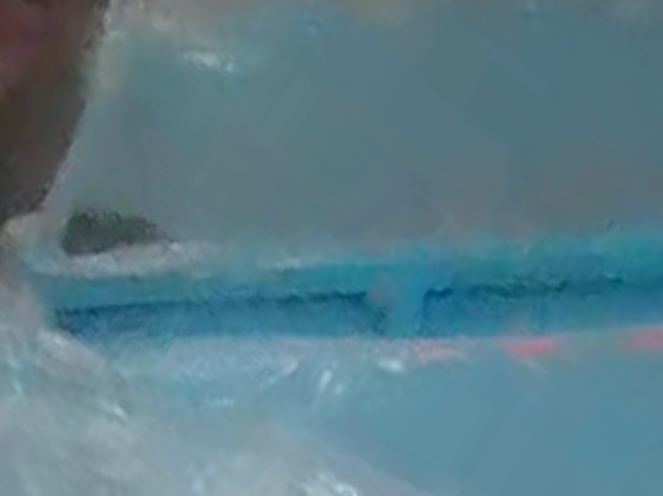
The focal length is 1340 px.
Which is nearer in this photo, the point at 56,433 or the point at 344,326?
the point at 56,433

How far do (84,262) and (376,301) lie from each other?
1.075 feet

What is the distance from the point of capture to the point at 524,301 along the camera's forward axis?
56.68 inches

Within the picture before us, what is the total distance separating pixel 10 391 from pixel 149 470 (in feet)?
0.468

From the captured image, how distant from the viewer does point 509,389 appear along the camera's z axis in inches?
52.38

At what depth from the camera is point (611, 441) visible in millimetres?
1532

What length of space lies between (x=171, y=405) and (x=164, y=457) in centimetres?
5.9

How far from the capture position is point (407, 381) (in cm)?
126.1

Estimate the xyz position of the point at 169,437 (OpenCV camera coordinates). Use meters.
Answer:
(-0.136, 0.159, 1.127)

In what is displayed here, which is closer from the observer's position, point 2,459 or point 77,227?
point 2,459

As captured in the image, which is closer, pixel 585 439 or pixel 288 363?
pixel 288 363

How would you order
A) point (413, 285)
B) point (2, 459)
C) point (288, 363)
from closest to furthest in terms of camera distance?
point (2, 459) < point (288, 363) < point (413, 285)

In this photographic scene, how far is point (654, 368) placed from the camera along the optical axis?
1.430 meters

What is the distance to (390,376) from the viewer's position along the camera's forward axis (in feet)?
4.088

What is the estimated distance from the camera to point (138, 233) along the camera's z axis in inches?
59.63

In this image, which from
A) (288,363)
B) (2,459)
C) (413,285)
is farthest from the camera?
(413,285)

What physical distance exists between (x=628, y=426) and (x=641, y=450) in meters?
0.034

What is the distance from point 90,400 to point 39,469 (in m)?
0.084

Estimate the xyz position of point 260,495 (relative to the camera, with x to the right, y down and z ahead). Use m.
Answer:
(-0.058, 0.202, 1.101)

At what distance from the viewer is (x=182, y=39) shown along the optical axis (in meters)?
2.059

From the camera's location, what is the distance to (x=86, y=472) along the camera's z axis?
1091mm

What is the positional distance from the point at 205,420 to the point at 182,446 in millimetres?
33

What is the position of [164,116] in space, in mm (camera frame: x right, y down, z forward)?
(-276, -218, 2196)
